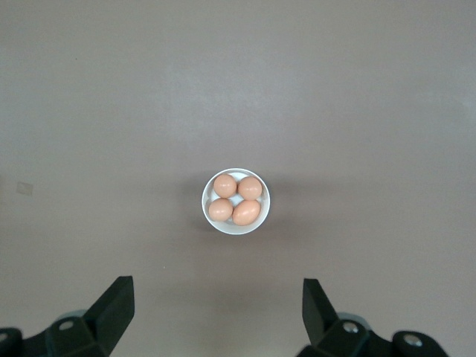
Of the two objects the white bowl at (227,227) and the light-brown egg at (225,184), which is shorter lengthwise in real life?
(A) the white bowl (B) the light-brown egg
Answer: B
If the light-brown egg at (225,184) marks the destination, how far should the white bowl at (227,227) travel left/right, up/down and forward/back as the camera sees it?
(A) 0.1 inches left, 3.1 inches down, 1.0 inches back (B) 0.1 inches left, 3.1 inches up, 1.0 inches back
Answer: B
